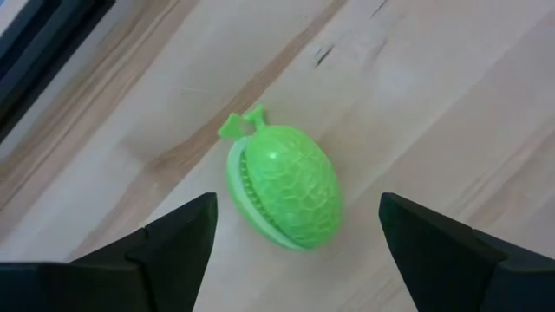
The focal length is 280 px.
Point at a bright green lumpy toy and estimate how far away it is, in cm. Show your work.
Position in the image: (282, 177)
Opposite edges: (242, 213), (314, 142)
Size in the image = √((314 − 242)² + (213 − 142)²) = 101 px
Actual size ≈ 5.2 cm
Distance from the camera = focal length × actual size / size in the image = 280 × 5.2 / 101 = 14.4 cm
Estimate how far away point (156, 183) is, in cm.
18.2
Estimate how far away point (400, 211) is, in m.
0.093
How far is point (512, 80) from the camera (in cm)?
17.2
